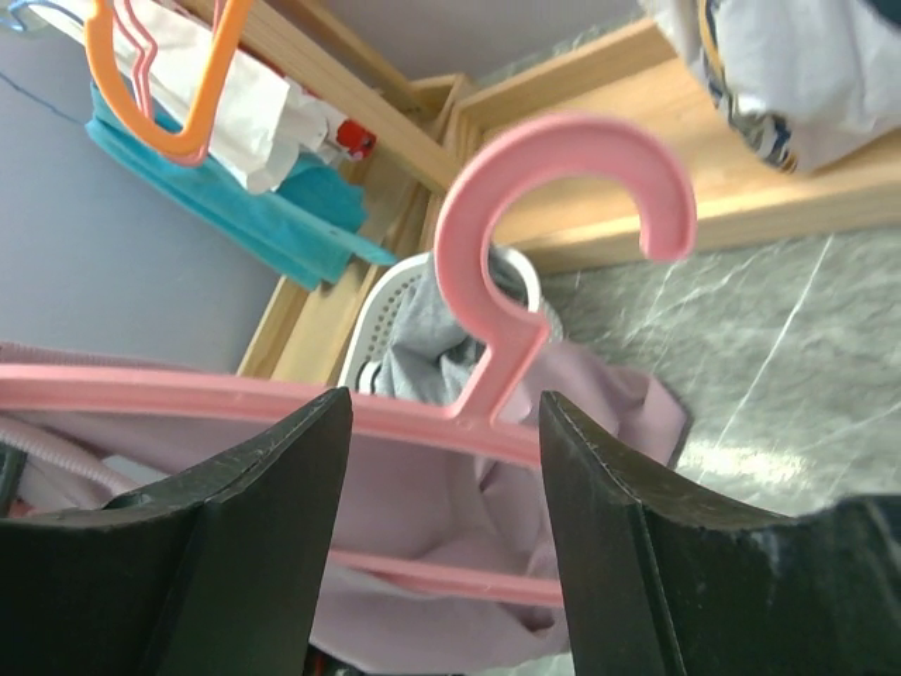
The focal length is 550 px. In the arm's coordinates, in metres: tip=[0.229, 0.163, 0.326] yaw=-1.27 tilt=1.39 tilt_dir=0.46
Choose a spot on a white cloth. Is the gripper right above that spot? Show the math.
White cloth: pixel (798, 73)
Spot straight below the gripper: (774, 525)
Error right in the image ≈ 0.100 m
Error up in the image ≈ 0.194 m
Image right, in the arm's axes = (cos(yaw), sin(yaw)) = (cos(-1.27), sin(-1.27)) = (0.296, -0.955)
Image up, in the arm's axes = (-sin(yaw), cos(yaw)) = (0.955, 0.296)
Move = error right × image right + error up × image up = 0.100 × (0.296, -0.955) + 0.194 × (0.955, 0.296) = (0.215, -0.038) m
Goal = tip + move = (0.229, 0.163) + (0.215, -0.038) = (0.444, 0.125) m
Distance to move = √(0.215² + (-0.038)²) = 0.218 m
Lined up (within 0.02 m)? 0.218 ≥ 0.02, so no
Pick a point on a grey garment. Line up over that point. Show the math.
Grey garment: pixel (430, 359)
Spot straight below the gripper: (774, 525)
Error right in the image ≈ -0.221 m
Error up in the image ≈ 0.148 m
Image right, in the arm's axes = (cos(yaw), sin(yaw)) = (cos(-1.27), sin(-1.27)) = (0.296, -0.955)
Image up, in the arm's axes = (-sin(yaw), cos(yaw)) = (0.955, 0.296)
Move = error right × image right + error up × image up = -0.221 × (0.296, -0.955) + 0.148 × (0.955, 0.296) = (0.076, 0.255) m
Goal = tip + move = (0.229, 0.163) + (0.076, 0.255) = (0.305, 0.418) m
Distance to move = √(0.076² + 0.255²) = 0.266 m
Lined up already (within 0.02 m)? 0.266 ≥ 0.02, so no
